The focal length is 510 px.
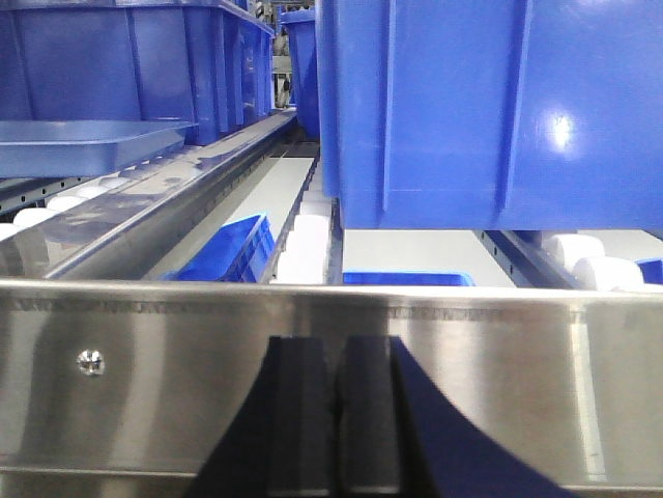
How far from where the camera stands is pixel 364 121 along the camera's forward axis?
0.930 ft

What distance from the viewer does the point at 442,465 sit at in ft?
0.223

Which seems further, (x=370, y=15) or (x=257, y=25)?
(x=257, y=25)

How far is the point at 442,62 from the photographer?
269 millimetres

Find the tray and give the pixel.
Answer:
(83, 140)

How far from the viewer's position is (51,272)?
0.594 feet

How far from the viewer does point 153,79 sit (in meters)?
0.628

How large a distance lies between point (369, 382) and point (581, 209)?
23.4 cm

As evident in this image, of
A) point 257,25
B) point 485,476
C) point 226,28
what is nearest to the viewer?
point 485,476

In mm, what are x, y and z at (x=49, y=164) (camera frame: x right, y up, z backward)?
(-224, 54, -409)

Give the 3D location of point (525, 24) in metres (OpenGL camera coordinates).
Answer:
(0.097, 0.103, -0.256)

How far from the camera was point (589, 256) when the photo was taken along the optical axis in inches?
10.31

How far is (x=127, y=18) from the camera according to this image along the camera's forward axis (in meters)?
0.596

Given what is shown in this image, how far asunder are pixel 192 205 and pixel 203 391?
6.68 inches

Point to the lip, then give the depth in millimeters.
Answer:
[497, 363], 159 millimeters

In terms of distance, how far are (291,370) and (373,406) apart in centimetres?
1.6

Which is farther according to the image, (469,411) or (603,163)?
(603,163)

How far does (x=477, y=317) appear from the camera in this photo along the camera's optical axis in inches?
6.29

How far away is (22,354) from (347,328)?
0.102 m
